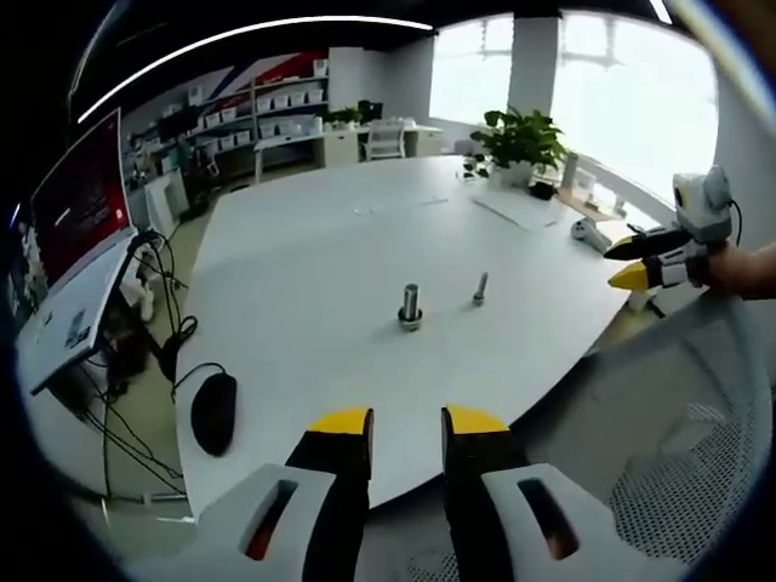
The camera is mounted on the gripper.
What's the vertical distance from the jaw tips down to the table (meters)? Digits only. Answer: 0.165
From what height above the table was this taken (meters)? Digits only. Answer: 0.286
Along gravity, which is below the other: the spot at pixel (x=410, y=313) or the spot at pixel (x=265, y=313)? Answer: spot at pixel (x=265, y=313)
